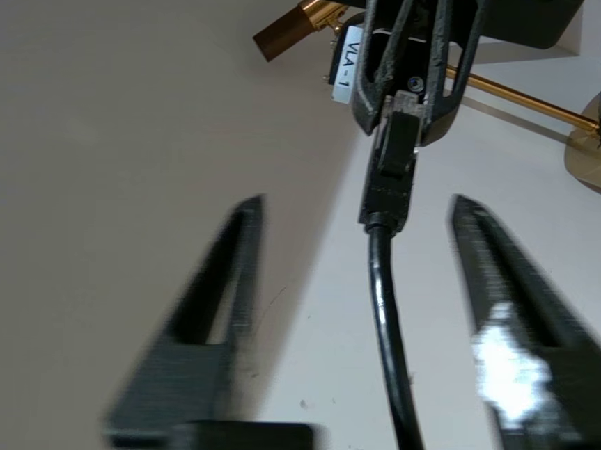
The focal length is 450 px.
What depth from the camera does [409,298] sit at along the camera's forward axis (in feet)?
1.440

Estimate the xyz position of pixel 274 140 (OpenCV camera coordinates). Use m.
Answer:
(-0.026, -0.090, 0.486)

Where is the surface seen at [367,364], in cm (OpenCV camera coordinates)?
(6.1, 12.6, 40.2)

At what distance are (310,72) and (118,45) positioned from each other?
21.2cm

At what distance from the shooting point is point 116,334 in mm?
373

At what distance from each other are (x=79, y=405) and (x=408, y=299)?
29.6cm

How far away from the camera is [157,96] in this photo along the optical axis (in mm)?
480

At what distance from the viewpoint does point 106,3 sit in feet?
1.696

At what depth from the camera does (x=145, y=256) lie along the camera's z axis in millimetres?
404

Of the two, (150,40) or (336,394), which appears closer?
(336,394)

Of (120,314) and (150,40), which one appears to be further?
(150,40)

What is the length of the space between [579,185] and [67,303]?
1.916 ft

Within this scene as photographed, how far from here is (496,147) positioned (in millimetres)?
556

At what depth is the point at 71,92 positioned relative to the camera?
0.460 m

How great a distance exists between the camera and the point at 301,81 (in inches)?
20.64

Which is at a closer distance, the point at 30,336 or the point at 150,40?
the point at 30,336

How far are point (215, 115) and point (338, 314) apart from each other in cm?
24.5

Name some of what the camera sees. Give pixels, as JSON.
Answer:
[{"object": "cable", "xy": [384, 320]}]
